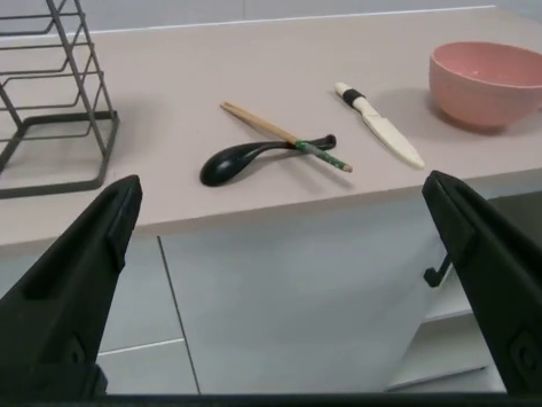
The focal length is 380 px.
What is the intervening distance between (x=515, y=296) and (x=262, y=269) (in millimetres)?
365

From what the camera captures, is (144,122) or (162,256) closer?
(162,256)

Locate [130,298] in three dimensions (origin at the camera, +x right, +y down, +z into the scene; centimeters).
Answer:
(-16.3, 11.0, 42.7)

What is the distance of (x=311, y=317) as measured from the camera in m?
0.54

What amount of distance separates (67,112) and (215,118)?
0.21 meters

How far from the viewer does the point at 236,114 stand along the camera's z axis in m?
0.50

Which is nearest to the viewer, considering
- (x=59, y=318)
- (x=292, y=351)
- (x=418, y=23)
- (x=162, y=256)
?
(x=59, y=318)

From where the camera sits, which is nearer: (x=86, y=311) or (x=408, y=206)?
(x=86, y=311)

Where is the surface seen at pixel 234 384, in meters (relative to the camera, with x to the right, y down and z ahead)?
(-0.063, 0.310, 0.636)

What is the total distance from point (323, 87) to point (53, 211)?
15.96 inches

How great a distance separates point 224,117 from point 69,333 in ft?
1.47

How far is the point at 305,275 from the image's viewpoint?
0.47 meters

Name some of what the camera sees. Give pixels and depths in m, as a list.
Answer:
- spoon (237, 162): 0.387 m

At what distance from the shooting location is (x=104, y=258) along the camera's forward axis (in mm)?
99

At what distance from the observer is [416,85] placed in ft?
1.91

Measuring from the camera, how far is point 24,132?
46.7 cm

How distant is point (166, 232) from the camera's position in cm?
35.1

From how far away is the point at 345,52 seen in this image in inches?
27.36
